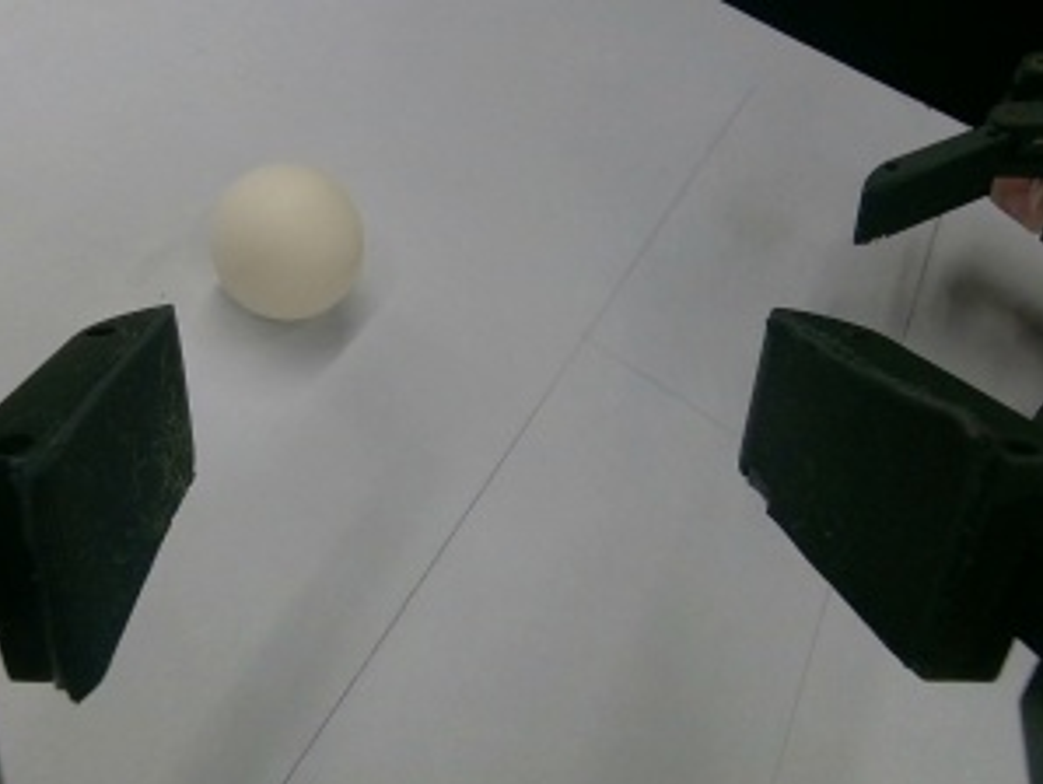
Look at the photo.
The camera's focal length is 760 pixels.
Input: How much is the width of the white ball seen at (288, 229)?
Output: about 1.5 in
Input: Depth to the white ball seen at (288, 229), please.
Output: about 7.1 in
